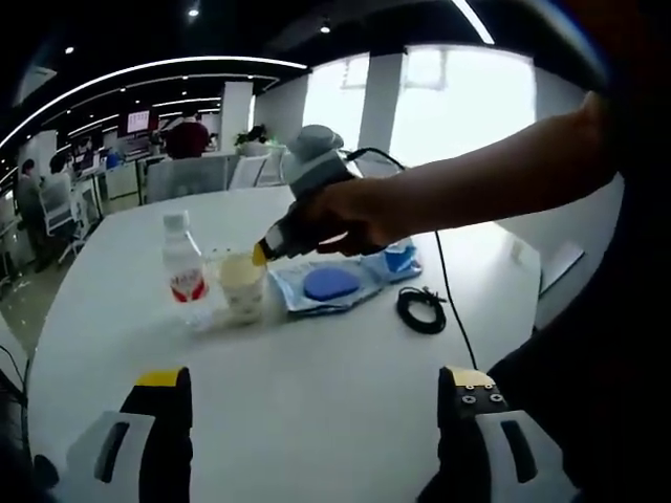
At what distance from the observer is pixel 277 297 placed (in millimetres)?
380

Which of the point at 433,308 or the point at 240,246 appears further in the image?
the point at 240,246

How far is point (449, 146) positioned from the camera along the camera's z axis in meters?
1.935

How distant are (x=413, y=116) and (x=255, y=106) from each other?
4914 mm

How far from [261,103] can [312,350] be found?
6.647 metres

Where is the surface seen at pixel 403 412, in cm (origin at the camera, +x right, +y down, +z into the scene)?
(9.9, 18.2, 22.2)

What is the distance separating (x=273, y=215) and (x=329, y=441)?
63.2 centimetres

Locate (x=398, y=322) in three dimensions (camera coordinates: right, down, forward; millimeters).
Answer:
(127, 94, 354)

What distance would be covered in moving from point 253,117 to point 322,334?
21.784 ft

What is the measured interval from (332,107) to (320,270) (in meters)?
4.020

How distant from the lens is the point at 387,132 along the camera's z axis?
2556 mm

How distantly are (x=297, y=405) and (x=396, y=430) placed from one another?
0.409 ft

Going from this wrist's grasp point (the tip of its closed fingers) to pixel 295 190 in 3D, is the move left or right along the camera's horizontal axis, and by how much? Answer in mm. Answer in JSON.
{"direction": "left", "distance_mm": 27}

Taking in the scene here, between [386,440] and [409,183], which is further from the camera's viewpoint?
[386,440]

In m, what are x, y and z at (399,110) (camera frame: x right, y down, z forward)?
(1.015, -2.087, 2.303)

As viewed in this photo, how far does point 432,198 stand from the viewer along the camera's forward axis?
0.157m

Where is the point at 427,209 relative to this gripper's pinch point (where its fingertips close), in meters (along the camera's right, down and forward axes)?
(0.086, -0.097, 0.038)

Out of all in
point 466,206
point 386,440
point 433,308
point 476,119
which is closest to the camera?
point 466,206

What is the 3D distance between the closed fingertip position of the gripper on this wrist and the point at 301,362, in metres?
0.176

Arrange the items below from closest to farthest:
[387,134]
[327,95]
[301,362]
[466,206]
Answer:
[466,206], [301,362], [387,134], [327,95]

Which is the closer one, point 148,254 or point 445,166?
point 445,166

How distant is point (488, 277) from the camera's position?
0.506 meters

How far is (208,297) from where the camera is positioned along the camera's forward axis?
0.359 metres

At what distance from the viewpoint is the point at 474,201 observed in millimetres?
143

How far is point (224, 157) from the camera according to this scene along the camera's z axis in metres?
0.973

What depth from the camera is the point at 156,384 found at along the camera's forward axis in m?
0.068

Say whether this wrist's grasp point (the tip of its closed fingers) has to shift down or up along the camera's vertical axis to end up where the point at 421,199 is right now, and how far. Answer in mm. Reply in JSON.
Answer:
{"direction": "up", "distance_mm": 104}
